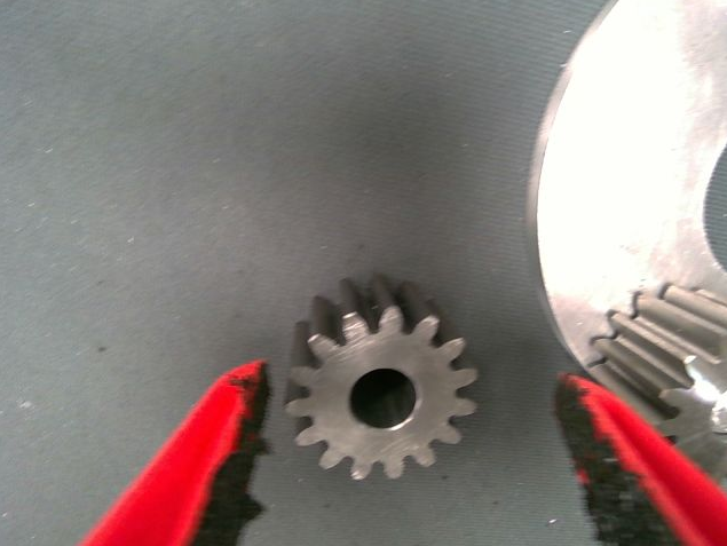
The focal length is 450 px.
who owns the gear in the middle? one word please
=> unknown
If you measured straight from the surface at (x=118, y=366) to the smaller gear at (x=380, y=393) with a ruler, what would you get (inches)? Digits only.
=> 2.7
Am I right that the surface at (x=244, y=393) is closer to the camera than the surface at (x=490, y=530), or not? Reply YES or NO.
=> YES
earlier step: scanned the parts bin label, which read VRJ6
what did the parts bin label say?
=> it said VRJ6
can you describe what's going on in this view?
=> a small metal gear with a hole through its middle sits on a dark grey-green surface, between two blurry red and black gripper fingers. on the right there's a big flat metal ring, with another toothed metal gear next to it, both partly cut off by the edge of the photo.
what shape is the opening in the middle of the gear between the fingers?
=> round, like a circle
